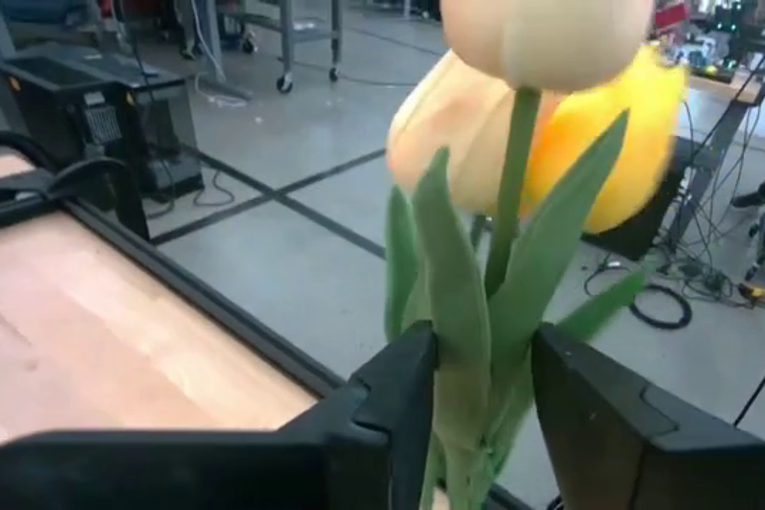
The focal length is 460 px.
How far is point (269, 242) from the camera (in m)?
1.950
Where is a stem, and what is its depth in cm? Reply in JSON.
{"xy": [527, 99], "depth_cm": 9.1}
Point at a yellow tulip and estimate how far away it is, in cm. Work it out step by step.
Pixel: (556, 44)
Edges: (449, 46), (639, 46)
Apparent size = 639 - 449 = 190 px
Real size ≈ 3.5 cm
Depth = focal length * real size / apparent size = 460 * 3.5 / 190 = 8.5 cm
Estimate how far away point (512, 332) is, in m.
0.103
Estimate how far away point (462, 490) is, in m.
0.128
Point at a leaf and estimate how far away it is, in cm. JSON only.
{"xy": [451, 271], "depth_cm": 9.6}
